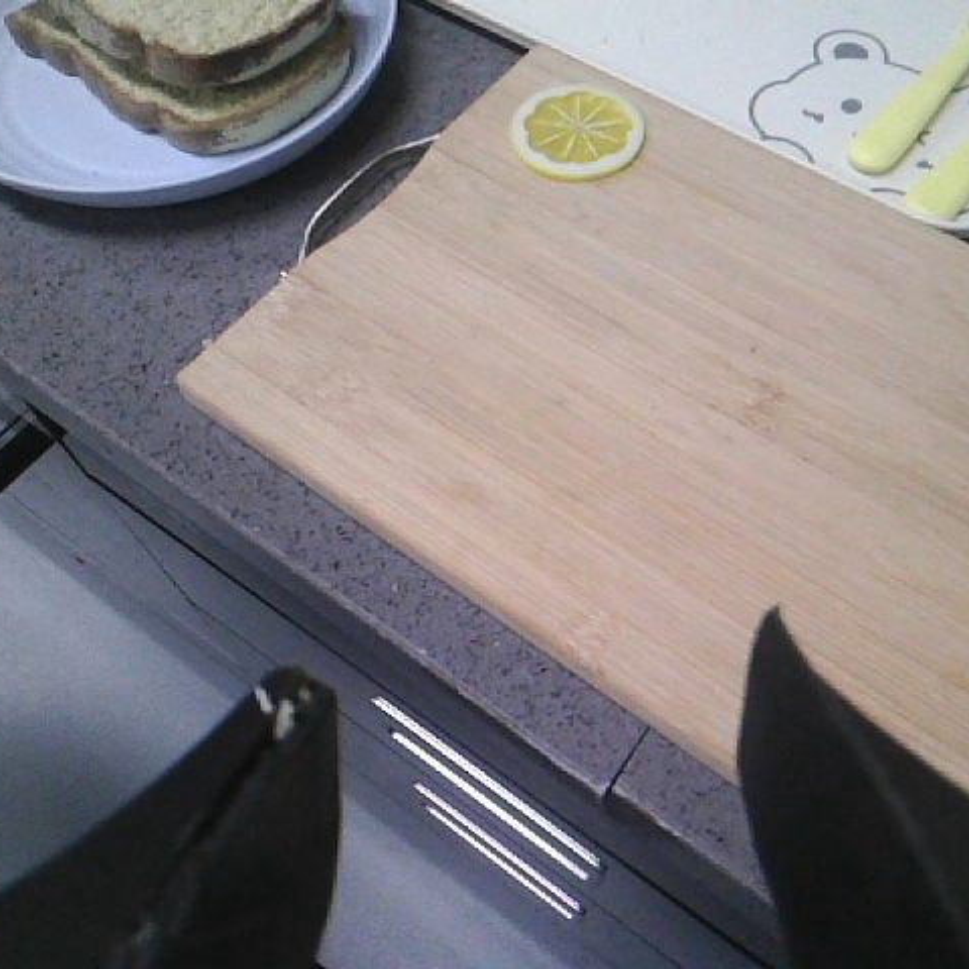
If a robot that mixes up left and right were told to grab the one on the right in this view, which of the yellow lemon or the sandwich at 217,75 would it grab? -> The sandwich
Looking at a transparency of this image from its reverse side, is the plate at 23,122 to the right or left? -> Right
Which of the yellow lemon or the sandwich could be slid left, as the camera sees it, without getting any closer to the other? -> The sandwich
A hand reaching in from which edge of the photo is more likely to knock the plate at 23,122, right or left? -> Left
